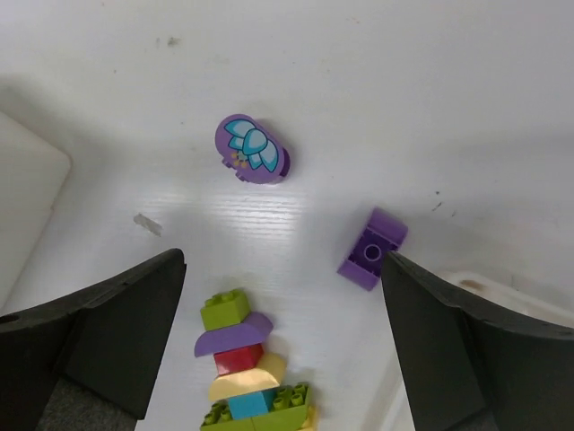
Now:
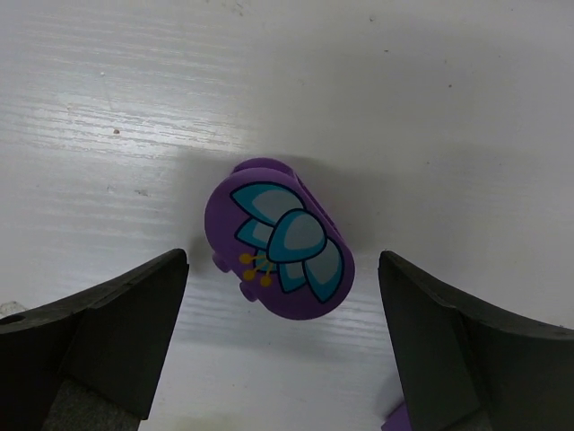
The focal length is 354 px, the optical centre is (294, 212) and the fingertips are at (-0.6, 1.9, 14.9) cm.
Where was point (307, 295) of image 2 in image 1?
[264, 170]
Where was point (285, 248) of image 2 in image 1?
[250, 147]
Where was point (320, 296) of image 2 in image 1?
[269, 169]
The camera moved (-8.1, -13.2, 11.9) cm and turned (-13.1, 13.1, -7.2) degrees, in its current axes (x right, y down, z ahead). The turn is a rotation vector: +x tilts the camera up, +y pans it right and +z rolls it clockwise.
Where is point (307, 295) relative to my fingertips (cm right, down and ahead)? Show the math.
In image 1: (264, 170)
Lens distortion: small
Corrected for the turn = (264, 170) rotated by (13.1, -13.1, 7.2) degrees = (187, 70)
Shift in y = 70 - 295 = -225 px
Pixels from centre = 70 - 212 = -142 px
Depth = (focal length · move down - pixels from centre · move ahead) / shift = (354 · (-13.2) - (-142) · 11.9) / (-225) = (-4672.8 - (-1689.8)) / (-225) = -2983 / (-225) = 13.3 cm
Right of the camera = (x - centre x) · depth / focal length = (307 - 294) · 13.3 / 354 = 0.5 cm
Down from the camera = (y - centre y) · depth / focal length = (295 - 212) · 13.3 / 354 = 3.1 cm
Offset = (right, down, depth) - fingertips = (0.5, 3.1, 13.3) - (-0.6, 1.9, 14.9) = (1.1, 1.2, -1.6) cm
Would closing now pinch that exact spot? yes
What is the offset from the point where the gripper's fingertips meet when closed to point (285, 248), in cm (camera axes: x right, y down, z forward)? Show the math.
In image 1: (250, 147)
Lens distortion: small
Corrected for the turn = (250, 147) rotated by (13.1, -13.1, 7.2) degrees = (172, 40)
Shift in y = 40 - 248 = -208 px
Pixels from centre = 40 - 212 = -172 px
Depth = (focal length · move down - pixels from centre · move ahead) / shift = (354 · (-13.2) - (-172) · 11.9) / (-208) = (-4672.8 - (-2046.8)) / (-208) = -2626 / (-208) = 12.6 cm
Right of the camera = (x - centre x) · depth / focal length = (285 - 294) · 12.6 / 354 = -0.3 cm
Down from the camera = (y - centre y) · depth / focal length = (248 - 212) · 12.6 / 354 = 1.3 cm
Offset = (right, down, depth) - fingertips = (-0.3, 1.3, 12.6) - (-0.6, 1.9, 14.9) = (0.3, -0.6, -2.3) cm
Would closing now pinch that exact spot? no
